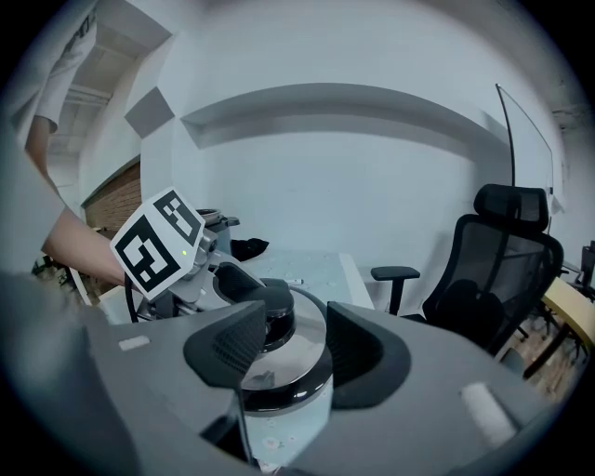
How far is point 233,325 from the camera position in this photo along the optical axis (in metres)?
0.069

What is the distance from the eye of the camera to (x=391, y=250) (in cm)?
65.9

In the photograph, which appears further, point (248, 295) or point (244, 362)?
point (248, 295)

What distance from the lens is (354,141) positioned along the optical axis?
563 mm

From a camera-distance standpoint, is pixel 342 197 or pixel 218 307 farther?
pixel 342 197

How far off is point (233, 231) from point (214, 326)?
0.775 m

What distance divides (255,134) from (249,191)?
12.03 inches

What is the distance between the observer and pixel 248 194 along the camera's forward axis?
0.701 meters

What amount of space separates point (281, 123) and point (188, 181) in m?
0.592

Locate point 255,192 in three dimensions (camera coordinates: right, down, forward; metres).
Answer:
(-0.214, -0.219, 0.694)

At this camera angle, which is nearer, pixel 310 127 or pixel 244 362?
pixel 244 362

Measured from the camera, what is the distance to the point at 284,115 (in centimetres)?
57.5

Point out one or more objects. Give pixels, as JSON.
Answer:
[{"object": "lid", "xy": [302, 337]}]

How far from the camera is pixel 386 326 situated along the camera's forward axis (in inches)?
2.49

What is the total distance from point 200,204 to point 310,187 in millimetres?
668

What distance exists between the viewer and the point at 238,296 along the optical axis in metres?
0.177

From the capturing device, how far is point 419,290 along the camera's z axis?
683 mm

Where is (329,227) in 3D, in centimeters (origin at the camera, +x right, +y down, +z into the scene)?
(16.2, -4.0, 68.0)
